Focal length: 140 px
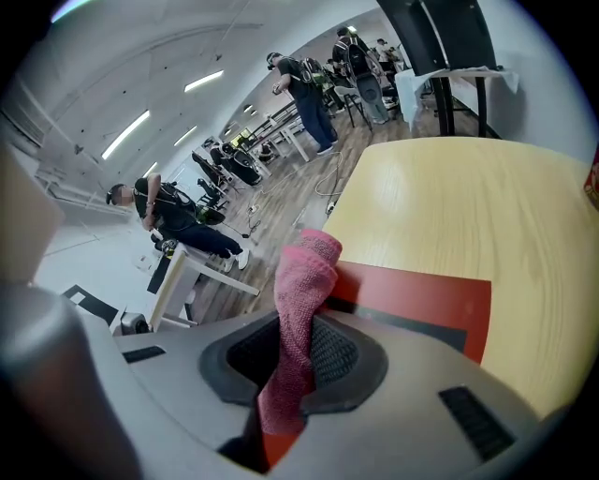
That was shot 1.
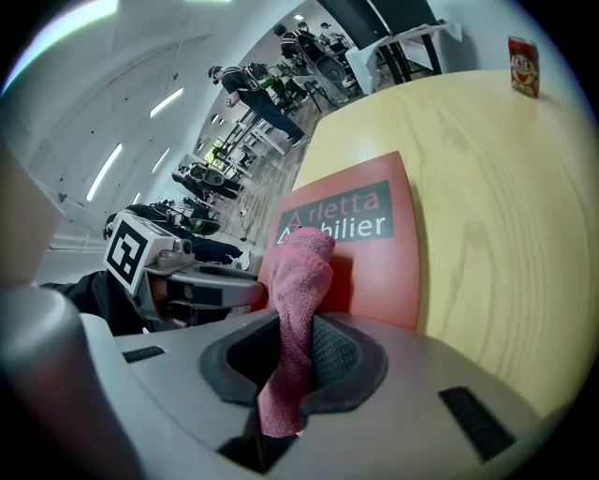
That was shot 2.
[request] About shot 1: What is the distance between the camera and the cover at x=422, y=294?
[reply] Roughly 0.07 metres.
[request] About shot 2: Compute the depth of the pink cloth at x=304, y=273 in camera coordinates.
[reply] Roughly 0.09 metres.
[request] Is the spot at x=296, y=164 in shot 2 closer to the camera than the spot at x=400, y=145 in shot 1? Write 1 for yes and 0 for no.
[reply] 0
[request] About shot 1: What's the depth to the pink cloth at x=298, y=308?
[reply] Roughly 0.08 metres.
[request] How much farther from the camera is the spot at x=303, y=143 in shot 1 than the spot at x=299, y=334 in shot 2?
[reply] 3.02 metres.
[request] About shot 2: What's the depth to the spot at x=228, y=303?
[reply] Roughly 0.13 metres.
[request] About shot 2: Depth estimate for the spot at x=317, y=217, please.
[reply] Roughly 0.15 metres.
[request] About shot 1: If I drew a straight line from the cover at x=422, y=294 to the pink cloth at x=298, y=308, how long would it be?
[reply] Roughly 0.09 metres.
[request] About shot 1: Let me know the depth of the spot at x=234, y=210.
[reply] Roughly 3.19 metres.
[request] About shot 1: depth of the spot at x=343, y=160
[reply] Roughly 1.69 metres.
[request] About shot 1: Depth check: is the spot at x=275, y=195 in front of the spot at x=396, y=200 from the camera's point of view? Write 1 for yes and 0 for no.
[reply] 0
